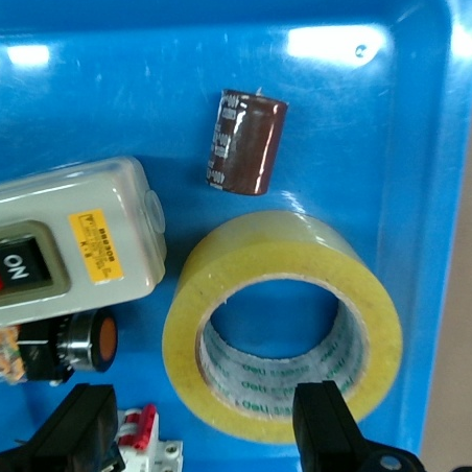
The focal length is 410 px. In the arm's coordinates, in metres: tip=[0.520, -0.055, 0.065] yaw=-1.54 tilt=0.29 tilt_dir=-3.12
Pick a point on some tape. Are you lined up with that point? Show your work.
Tape: at (238, 391)
Going straight down, the gripper lands at: (209, 356)
Error right in the image ≈ 0.013 m
Error up in the image ≈ -0.024 m
Image right, in the arm's axes = (cos(yaw), sin(yaw)) = (cos(-1.54), sin(-1.54)) = (0.031, -1.000)
Image up, in the arm's axes = (-sin(yaw), cos(yaw)) = (1.000, 0.031)
Move = error right × image right + error up × image up = 0.013 × (0.031, -1.000) + (-0.024) × (1.000, 0.031) = (-0.024, -0.014) m
New position = tip + move = (0.520, -0.055) + (-0.024, -0.014) = (0.496, -0.069) m
Length of the move = √((-0.024)² + (-0.014)²) = 0.028 m
Lined up (within 0.02 m)? 0.028 ≥ 0.02, so no
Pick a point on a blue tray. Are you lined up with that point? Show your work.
Blue tray: at (15, 86)
Going straight down, the gripper lands at: (209, 356)
Error right in the image ≈ -0.088 m
Error up in the image ≈ 0.123 m
Image right, in the arm's axes = (cos(yaw), sin(yaw)) = (cos(-1.54), sin(-1.54)) = (0.031, -1.000)
Image up, in the arm's axes = (-sin(yaw), cos(yaw)) = (1.000, 0.031)
Move = error right × image right + error up × image up = -0.088 × (0.031, -1.000) + 0.123 × (1.000, 0.031) = (0.120, 0.092) m
New position = tip + move = (0.520, -0.055) + (0.120, 0.092) = (0.640, 0.037) m
Length of the move = √(0.120² + 0.092²) = 0.151 m
Lined up (within 0.02 m)? 0.151 ≥ 0.02, so no
